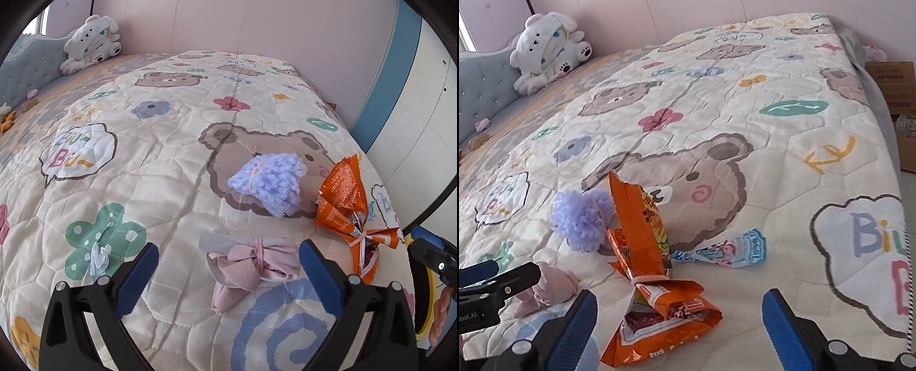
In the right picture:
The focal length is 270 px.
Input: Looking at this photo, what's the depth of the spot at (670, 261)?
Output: About 216 mm.
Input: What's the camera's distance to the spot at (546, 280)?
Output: About 197 mm.
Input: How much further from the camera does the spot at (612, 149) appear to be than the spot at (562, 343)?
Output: About 360 mm.
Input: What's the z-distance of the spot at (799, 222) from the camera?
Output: About 219 mm.
